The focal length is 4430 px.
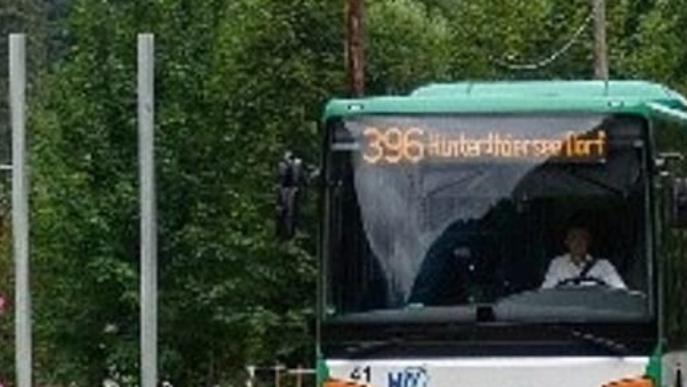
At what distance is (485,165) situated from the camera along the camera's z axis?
28456mm

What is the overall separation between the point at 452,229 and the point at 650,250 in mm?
1295

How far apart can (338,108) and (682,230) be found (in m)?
2.65

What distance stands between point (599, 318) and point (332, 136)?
214 cm

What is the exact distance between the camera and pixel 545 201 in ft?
93.5

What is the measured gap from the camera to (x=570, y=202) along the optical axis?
93.9 feet

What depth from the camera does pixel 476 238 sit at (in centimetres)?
2834

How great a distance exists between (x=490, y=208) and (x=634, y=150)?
3.64 feet

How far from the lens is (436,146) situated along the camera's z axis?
94.2ft

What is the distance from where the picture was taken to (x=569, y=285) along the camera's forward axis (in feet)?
93.3

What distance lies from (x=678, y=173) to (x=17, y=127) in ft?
17.4

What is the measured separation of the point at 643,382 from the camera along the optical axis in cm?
2843

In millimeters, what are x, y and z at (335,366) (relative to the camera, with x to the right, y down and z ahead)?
(-52, 1119, 28681)

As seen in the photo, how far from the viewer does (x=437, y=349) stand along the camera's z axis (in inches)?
1119

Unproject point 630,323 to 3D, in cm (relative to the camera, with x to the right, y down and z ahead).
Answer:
(184, 84, 2840)

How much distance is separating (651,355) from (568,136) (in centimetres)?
153

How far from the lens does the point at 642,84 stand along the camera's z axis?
32.2 meters

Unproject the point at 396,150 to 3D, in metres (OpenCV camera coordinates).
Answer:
(0.35, -0.28, 28.78)
